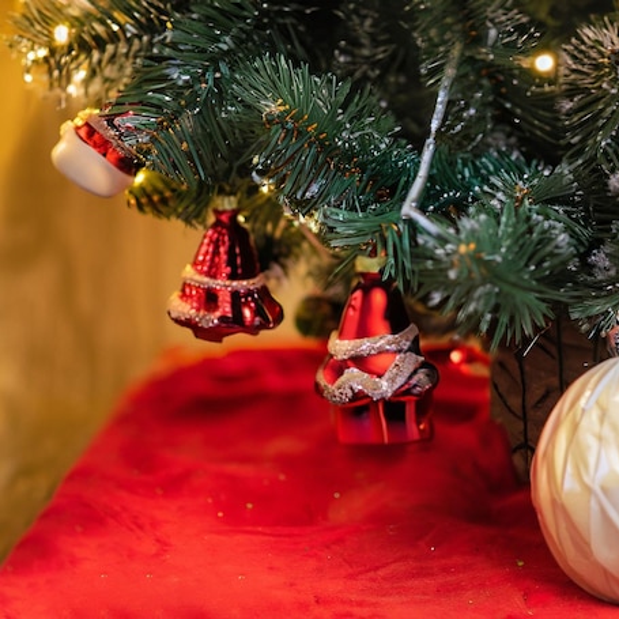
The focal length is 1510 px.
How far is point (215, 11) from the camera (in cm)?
56.8
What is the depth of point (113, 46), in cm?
59.9
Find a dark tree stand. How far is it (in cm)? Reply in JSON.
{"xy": [538, 382], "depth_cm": 62.9}
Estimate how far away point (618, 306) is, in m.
0.529
